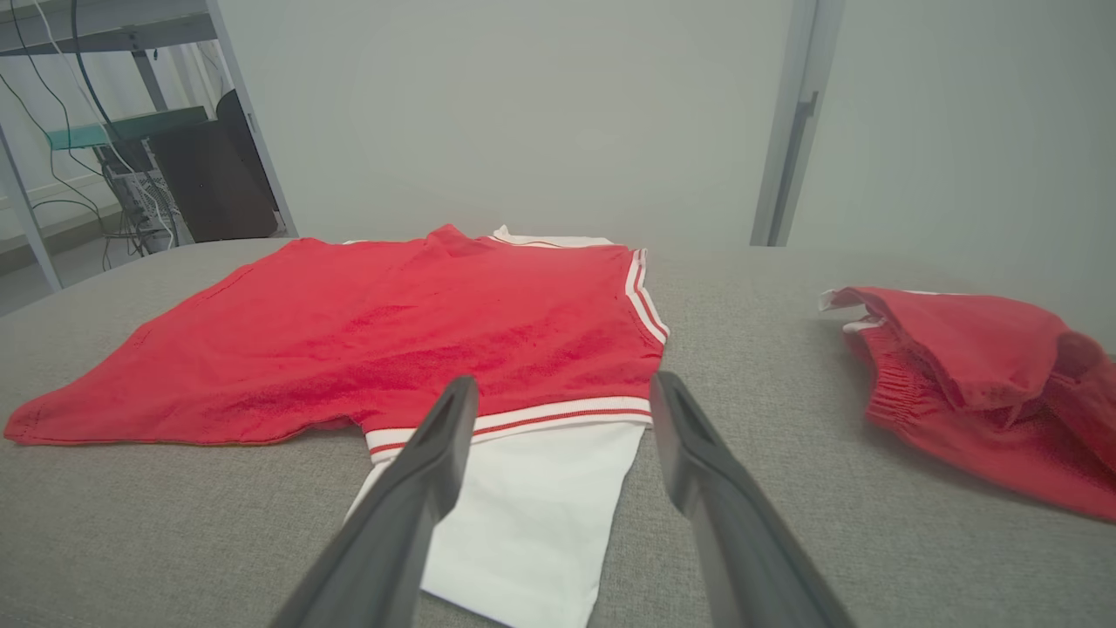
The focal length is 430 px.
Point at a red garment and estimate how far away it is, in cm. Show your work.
Position in the image: (327, 341)
Edges: (90, 372), (659, 320)
Size in the image = sqrt((659 - 90)^2 + (372 - 320)^2) = 571 px
True size: about 44.0 cm
Distance = focal length * true size / size in the image = 430 * 44.0 / 571 = 33.1 cm
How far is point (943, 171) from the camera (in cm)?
66.2
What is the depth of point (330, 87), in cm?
77.3
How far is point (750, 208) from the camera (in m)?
0.75
